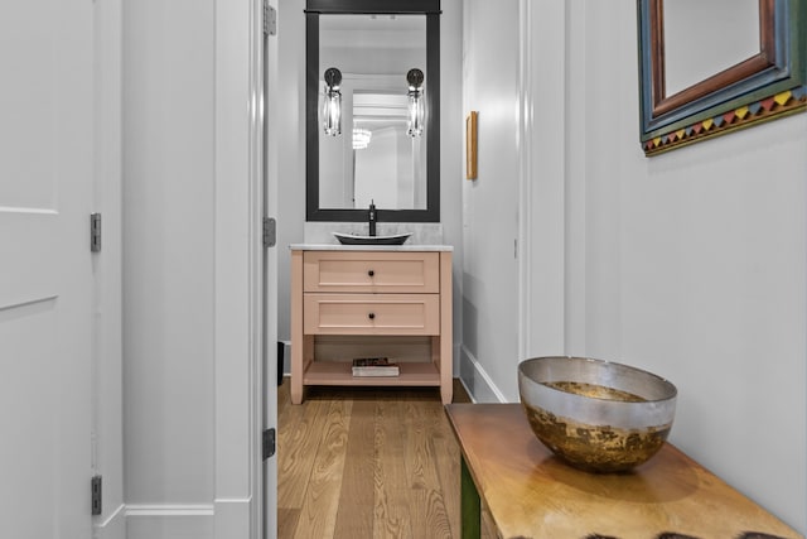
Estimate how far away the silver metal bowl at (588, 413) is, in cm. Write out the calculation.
Opposite edges: (520, 402), (676, 402)
Physical span ≈ 22.8 cm
Apparent span = 676 − 520 = 156 px
Focal length ≈ 510 px
Depth = focal length × physical span / apparent span = 510 × 22.8 / 156 = 74.5 cm
